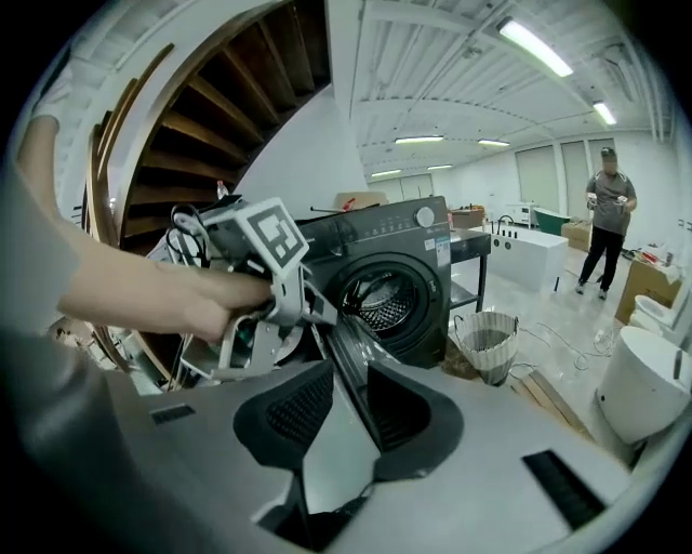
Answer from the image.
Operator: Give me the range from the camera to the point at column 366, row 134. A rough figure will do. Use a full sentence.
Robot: Seen from the camera, the point at column 366, row 134 lies at a depth of 3.1 m.
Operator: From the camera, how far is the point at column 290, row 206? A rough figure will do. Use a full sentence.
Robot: Relative to the camera, the point at column 290, row 206 sits at a depth of 1.9 m.
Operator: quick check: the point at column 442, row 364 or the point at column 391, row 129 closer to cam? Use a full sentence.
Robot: For the point at column 442, row 364 versus the point at column 391, row 129, closer to the camera is the point at column 442, row 364.
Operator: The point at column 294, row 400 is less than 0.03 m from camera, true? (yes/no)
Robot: no
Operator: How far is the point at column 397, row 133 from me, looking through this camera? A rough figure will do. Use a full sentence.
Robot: Looking through the camera, the point at column 397, row 133 is about 3.2 m away.
